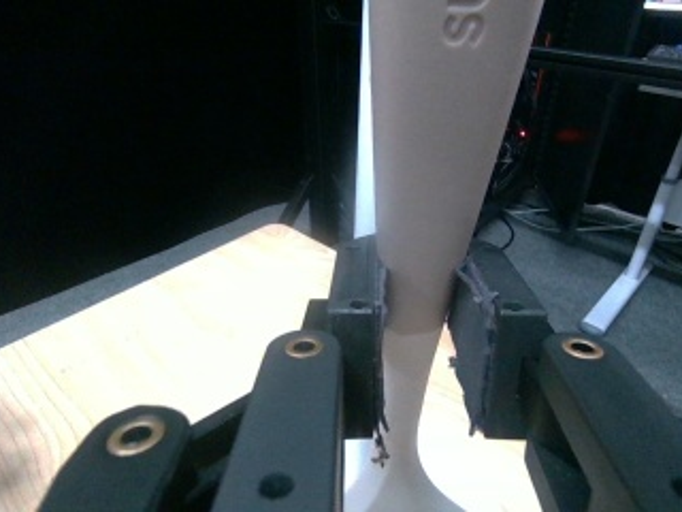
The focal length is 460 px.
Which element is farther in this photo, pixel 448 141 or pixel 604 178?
pixel 604 178

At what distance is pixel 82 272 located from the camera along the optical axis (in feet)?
4.491

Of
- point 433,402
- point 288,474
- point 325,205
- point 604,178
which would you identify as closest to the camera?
point 288,474

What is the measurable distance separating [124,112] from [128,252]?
0.414m

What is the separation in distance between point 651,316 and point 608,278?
0.687ft

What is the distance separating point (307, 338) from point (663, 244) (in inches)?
80.64

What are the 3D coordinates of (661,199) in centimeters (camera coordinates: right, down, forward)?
(98.5, -17.4, 135.4)

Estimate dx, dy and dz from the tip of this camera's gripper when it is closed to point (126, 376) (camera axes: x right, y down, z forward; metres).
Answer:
(-0.222, 0.110, 0.349)

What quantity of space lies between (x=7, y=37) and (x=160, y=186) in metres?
0.478

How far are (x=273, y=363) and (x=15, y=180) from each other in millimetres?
1340

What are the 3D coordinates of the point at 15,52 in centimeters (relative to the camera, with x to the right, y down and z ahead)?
(-70.4, -44.3, 104.6)

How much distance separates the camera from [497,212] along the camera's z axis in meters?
1.980

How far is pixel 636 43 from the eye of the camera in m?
1.222

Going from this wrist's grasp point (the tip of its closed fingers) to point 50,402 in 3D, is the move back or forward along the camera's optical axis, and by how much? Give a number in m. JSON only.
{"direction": "forward", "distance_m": 0.325}

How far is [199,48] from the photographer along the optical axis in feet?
4.170

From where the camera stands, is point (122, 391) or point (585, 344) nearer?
point (585, 344)

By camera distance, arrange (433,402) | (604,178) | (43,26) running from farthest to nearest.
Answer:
(604,178)
(43,26)
(433,402)

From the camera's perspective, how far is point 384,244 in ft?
0.283

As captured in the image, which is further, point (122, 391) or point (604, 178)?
point (604, 178)

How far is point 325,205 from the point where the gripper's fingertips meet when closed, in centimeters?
156.4

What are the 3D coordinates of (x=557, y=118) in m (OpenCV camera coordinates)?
(0.876, -0.557, 1.816)

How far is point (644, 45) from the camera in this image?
1.256 metres

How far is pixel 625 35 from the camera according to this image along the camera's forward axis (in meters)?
1.183

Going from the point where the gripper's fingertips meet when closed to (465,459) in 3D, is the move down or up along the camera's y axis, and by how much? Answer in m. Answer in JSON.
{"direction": "down", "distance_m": 0.161}

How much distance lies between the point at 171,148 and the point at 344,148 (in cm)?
54.6

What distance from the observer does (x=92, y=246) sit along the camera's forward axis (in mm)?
1342

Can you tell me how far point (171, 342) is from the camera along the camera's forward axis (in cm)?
50.1
